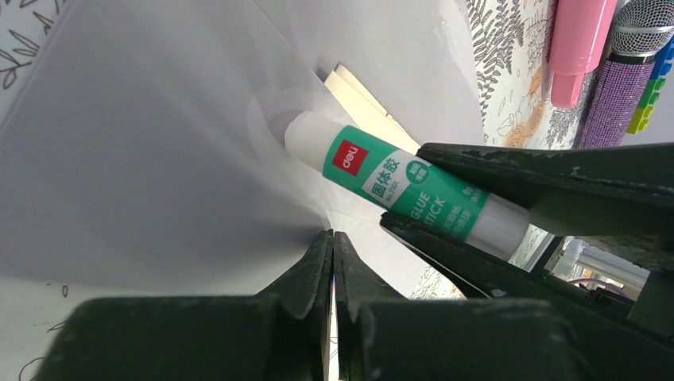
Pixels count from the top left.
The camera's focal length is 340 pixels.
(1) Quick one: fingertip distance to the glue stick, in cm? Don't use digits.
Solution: Six centimetres
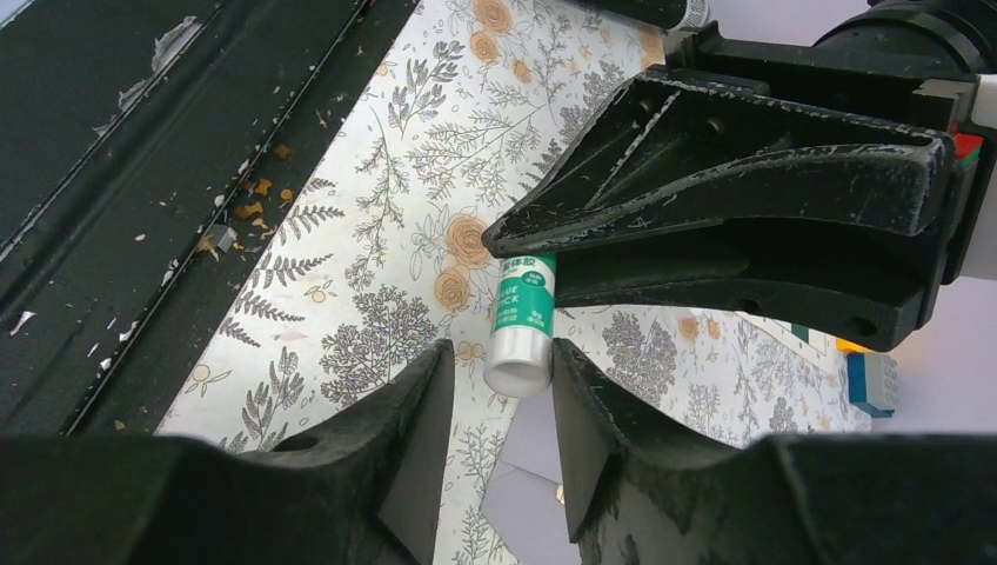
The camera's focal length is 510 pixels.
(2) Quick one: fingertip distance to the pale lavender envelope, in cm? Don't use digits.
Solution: Twenty-three centimetres
